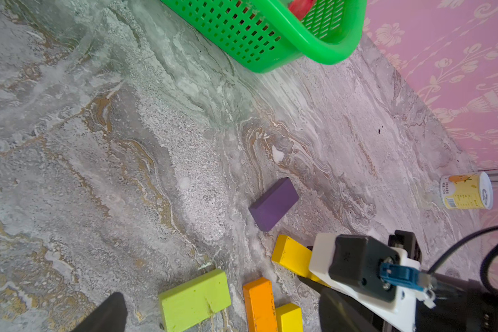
[INFO] the purple block at pixel (280, 198) - width: 0.033 m.
[INFO] the lime green block at pixel (190, 302) physical width: 0.033 m.
[INFO] the lime green block at pixel (190, 302) to the long yellow block at pixel (288, 312) dist: 0.115 m.
[INFO] length of the lime green block at pixel (190, 302): 0.060 m.
[INFO] the green basket depth estimate: 0.188 m.
